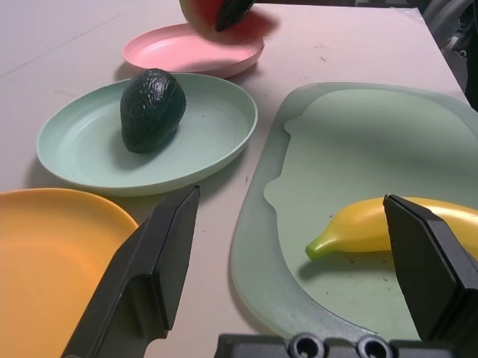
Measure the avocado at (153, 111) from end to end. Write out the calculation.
Real size: about 7.6 cm
Edges: (153, 69), (153, 151)
Size in the image = 151 - 69 = 82 px
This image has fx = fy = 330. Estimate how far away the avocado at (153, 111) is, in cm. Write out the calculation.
Distance from the camera = focal length * real size / size in the image = 330 * 7.6 / 82 = 30.6 cm
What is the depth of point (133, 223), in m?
0.216
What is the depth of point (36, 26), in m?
0.591
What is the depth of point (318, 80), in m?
0.416
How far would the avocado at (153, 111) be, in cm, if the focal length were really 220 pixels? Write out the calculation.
Distance from the camera = focal length * real size / size in the image = 220 * 7.6 / 82 = 20.4 cm
